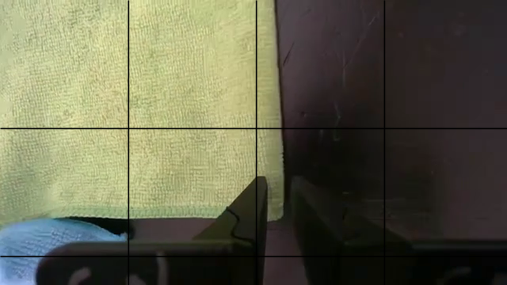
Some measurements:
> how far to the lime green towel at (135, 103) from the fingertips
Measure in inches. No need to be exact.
3 inches.
